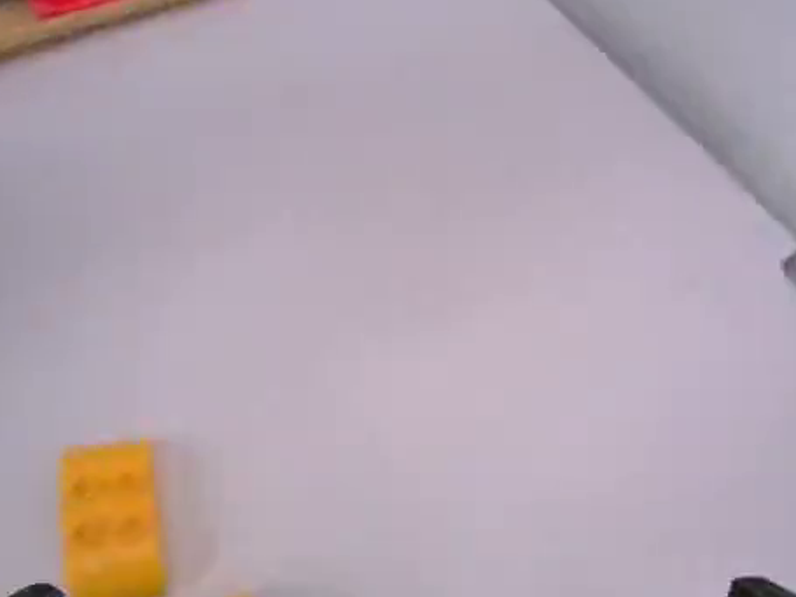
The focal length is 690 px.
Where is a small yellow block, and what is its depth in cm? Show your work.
Position in the image: (114, 527)
Edges: (60, 532), (161, 522)
Size in the image = √((161 - 60)² + (532 - 522)²) = 101 px
True size ≈ 3.4 cm
Distance = focal length × true size / size in the image = 690 × 3.4 / 101 = 23.2 cm
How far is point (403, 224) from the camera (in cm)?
35.4
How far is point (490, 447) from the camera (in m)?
0.308
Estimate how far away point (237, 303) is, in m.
0.315
